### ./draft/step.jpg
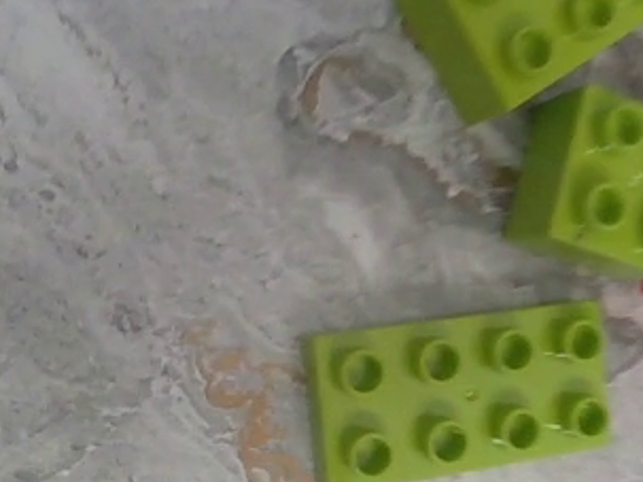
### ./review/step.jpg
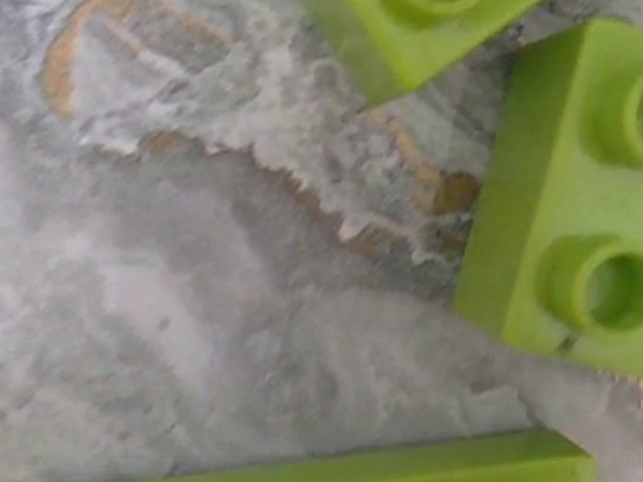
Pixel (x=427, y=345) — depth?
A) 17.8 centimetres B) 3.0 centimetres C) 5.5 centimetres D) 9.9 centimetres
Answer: D)
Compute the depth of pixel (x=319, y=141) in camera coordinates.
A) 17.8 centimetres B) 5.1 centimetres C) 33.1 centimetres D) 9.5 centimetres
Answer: D)
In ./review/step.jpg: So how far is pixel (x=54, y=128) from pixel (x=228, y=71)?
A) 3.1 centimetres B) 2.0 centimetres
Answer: B)
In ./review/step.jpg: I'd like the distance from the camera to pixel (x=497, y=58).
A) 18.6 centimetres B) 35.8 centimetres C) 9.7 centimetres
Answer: C)
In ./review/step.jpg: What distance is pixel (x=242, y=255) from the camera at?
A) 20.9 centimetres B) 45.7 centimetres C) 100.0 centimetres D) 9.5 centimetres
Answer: D)
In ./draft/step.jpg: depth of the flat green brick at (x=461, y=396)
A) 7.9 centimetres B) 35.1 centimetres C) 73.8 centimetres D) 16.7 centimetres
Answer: D)
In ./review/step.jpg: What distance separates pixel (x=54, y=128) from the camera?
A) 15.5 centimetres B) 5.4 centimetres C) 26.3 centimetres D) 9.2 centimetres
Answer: D)
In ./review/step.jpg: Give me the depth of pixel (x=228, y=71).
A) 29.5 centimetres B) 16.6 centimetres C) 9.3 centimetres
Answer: C)
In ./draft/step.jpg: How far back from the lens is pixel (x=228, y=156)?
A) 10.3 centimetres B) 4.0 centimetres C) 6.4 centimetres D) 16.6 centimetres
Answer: D)
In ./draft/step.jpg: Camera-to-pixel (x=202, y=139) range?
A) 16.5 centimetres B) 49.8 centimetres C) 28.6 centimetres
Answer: A)
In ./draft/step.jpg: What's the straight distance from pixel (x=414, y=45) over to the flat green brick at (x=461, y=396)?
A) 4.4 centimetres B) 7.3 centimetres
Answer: B)
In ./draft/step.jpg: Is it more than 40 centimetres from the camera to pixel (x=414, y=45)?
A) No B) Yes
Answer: A)
